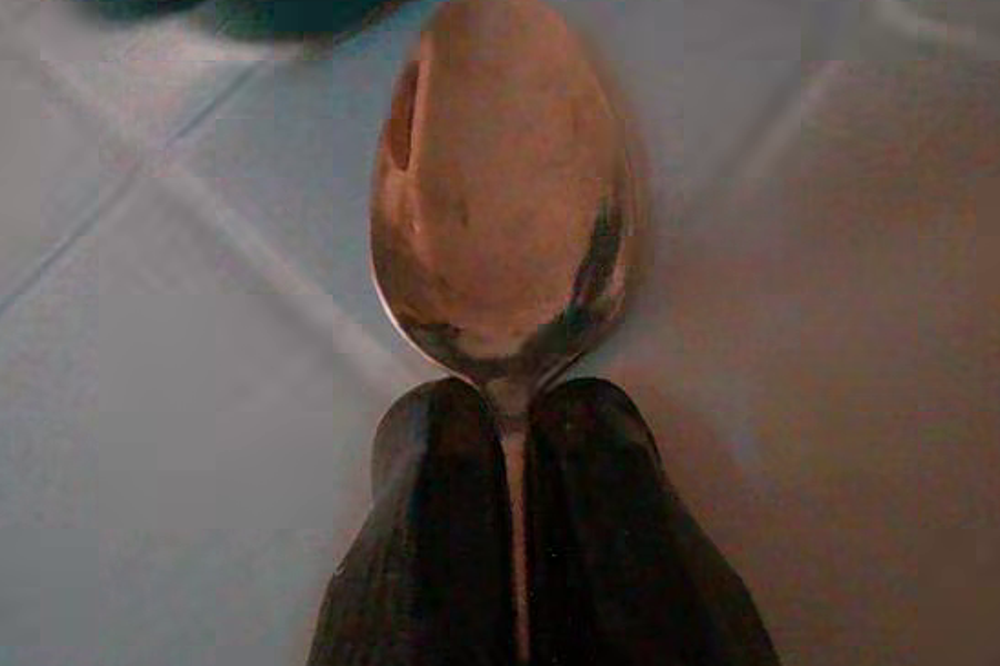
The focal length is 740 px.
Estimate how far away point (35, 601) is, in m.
0.111
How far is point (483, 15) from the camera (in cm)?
12.8
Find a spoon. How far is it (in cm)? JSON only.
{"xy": [505, 216], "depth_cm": 11.7}
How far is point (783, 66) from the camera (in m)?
0.121
